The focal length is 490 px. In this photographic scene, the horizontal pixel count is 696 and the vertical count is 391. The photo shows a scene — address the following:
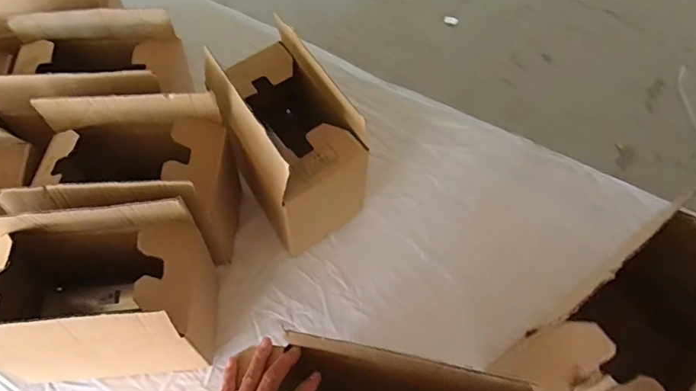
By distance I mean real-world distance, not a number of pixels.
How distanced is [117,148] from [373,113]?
418 mm

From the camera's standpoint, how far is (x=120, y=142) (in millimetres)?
606

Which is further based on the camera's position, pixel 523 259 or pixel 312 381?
pixel 523 259

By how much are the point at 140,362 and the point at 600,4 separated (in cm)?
238.2

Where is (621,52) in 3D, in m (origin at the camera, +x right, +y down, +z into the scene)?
(1.081, -0.570, 2.095)

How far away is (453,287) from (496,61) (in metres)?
1.50

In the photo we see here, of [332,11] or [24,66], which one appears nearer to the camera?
[24,66]

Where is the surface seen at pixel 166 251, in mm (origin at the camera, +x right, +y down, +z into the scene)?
(-194, 61, 501)

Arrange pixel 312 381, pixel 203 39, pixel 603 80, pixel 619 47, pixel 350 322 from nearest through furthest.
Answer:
pixel 312 381, pixel 350 322, pixel 203 39, pixel 603 80, pixel 619 47

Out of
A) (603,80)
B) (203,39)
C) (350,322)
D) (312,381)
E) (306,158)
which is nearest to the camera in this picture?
(312,381)

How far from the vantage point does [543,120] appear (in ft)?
5.98

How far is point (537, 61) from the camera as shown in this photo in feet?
6.30

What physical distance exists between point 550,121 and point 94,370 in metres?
1.66

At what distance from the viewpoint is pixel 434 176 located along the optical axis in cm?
78.0

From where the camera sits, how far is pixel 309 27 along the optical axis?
216.3cm

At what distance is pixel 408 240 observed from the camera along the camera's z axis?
0.73 metres

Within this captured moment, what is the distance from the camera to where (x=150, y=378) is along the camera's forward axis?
0.61 metres

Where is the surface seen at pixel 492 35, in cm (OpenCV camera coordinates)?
(56.9, -64.1, 204.8)

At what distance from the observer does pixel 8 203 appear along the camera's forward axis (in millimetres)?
490

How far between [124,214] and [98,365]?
9.79 inches

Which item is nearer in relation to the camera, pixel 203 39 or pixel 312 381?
pixel 312 381

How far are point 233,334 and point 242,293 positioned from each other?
6.1 cm

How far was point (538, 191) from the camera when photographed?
0.76 metres
